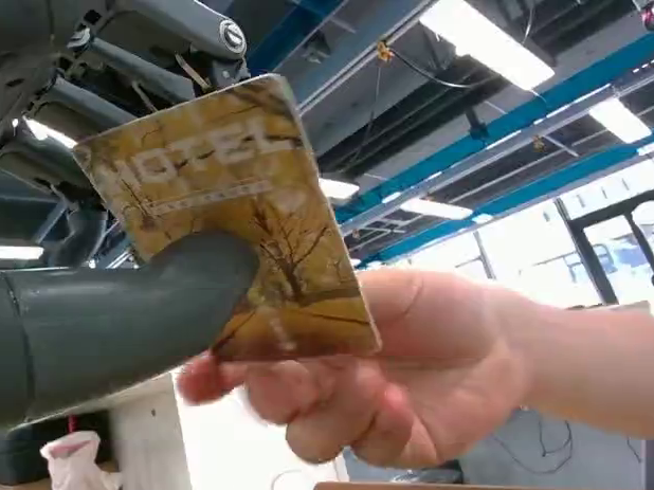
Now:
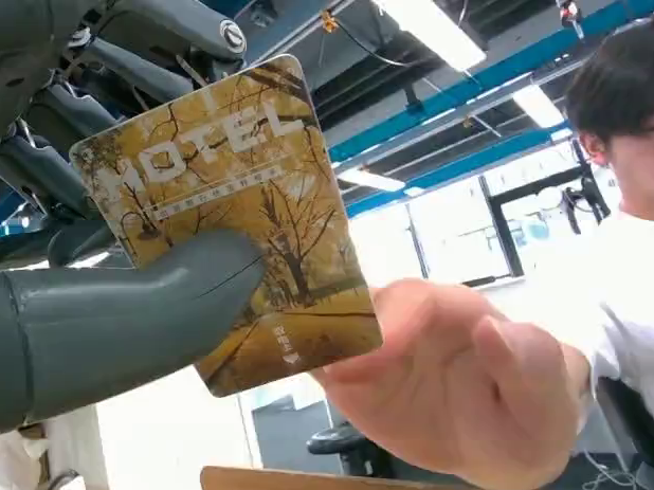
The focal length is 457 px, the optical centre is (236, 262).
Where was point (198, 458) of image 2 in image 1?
[286, 489]
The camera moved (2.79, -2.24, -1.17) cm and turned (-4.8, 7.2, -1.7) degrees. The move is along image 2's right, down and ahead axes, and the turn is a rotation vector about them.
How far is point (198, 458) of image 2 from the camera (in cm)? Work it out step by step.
Match in image 1: (286, 489)
Lens distortion: small
Corrected for the turn = (286, 489) rotated by (4.8, -7.2, 1.7) degrees = (222, 443)
Shift in x = 222 - 198 = 24 px
Pixels from centre = 222 - 236 = -14 px
Depth = (focal length · move right - pixels from centre · move ahead) / shift = (457 · 2.79 - (-14) · (-1.17)) / 24 = (1275.03 - 16.38) / 24 = 1258.65 / 24 = 52.4 cm
